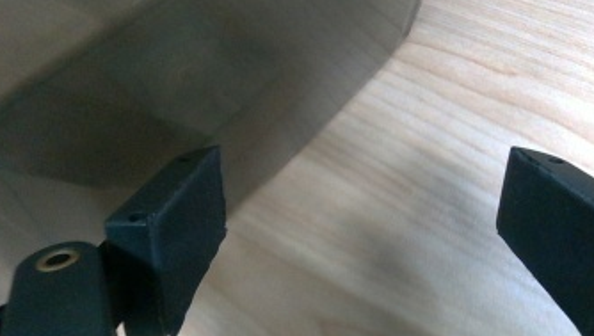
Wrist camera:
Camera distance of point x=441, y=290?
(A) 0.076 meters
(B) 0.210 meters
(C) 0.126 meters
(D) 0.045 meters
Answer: (C)
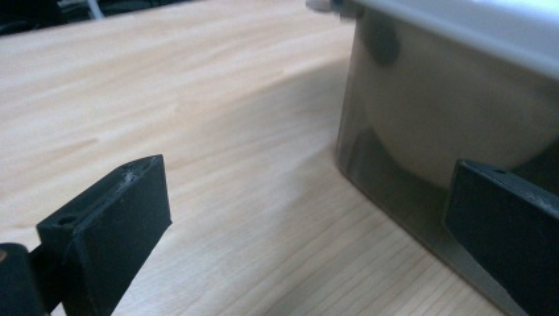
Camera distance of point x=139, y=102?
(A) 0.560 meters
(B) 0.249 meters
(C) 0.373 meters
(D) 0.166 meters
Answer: (B)
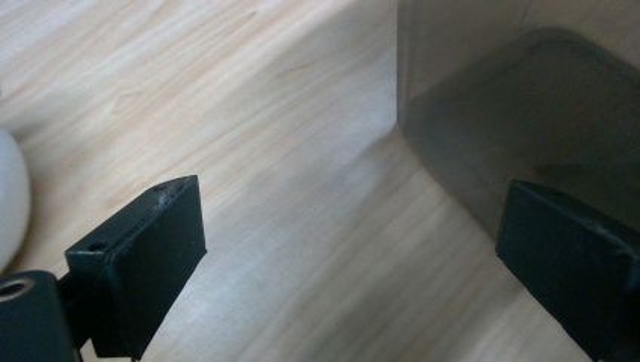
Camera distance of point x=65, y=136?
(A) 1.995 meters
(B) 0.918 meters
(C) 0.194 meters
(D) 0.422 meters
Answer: (C)
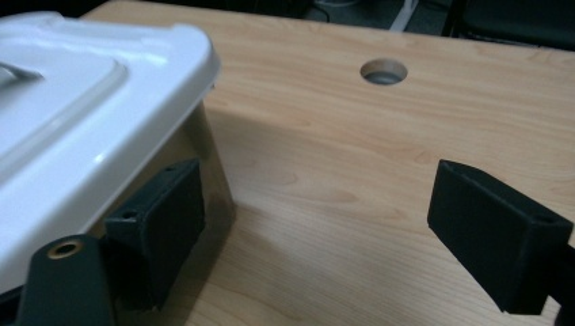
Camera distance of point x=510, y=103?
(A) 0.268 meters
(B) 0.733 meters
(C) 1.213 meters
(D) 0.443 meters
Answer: (A)
